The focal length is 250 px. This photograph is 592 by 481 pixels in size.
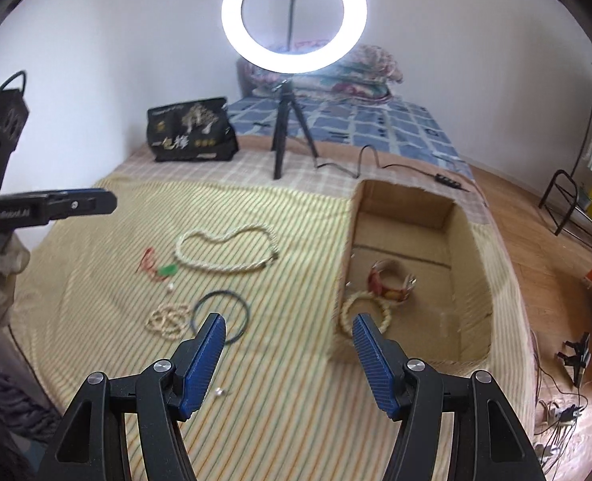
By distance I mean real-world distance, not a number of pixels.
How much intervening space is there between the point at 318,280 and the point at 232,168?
0.33m

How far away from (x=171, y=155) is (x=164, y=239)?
0.30 m

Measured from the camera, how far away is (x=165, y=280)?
0.29m

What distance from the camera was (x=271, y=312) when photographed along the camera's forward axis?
265mm

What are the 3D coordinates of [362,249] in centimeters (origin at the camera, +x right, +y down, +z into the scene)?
(9.0, 1.2, 32.7)

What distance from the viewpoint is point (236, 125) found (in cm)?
75.6

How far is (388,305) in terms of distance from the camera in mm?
260

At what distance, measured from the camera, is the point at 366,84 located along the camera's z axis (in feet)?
3.08

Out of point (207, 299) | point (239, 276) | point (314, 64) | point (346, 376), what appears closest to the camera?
point (346, 376)

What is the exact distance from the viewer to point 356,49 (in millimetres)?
825

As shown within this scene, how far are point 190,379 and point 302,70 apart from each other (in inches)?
18.37

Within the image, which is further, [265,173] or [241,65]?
[241,65]

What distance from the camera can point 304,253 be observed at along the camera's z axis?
0.33 meters

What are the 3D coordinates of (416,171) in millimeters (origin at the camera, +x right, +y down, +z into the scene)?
(283, -164, 515)

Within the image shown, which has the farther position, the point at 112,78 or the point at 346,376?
the point at 112,78

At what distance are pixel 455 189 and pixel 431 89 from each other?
48.12 inches

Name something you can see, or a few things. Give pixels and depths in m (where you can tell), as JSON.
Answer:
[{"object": "black ring bangle", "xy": [247, 314]}, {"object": "small coiled bead bracelet", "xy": [167, 320]}, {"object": "red watch", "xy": [390, 283]}, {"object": "white twisted pearl necklace", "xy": [226, 249]}, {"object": "black printed bag", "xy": [192, 130], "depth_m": 0.495}, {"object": "green pendant", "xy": [158, 267], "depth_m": 0.306}]

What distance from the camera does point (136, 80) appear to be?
1.637 feet
